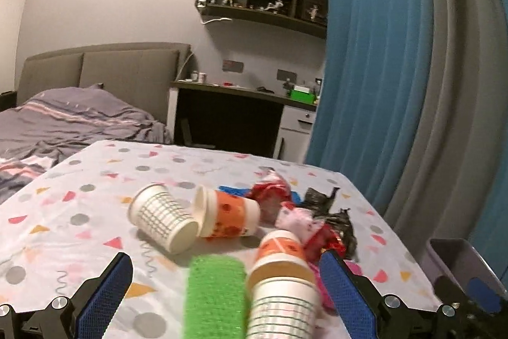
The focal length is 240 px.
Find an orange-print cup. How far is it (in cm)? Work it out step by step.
Location: (223, 214)
Edge pixels: (219, 237), (231, 195)
Size in pixels = sqrt((231 - 219)^2 + (237 - 195)^2) = 44 px
True size ≈ 5.9 cm
Distance = focal length * true size / size in pixels = 240 * 5.9 / 44 = 32.2 cm
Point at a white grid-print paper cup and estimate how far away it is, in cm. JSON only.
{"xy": [285, 306], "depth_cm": 17.1}
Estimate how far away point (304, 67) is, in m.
1.76
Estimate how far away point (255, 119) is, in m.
1.63
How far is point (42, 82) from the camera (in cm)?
154.3
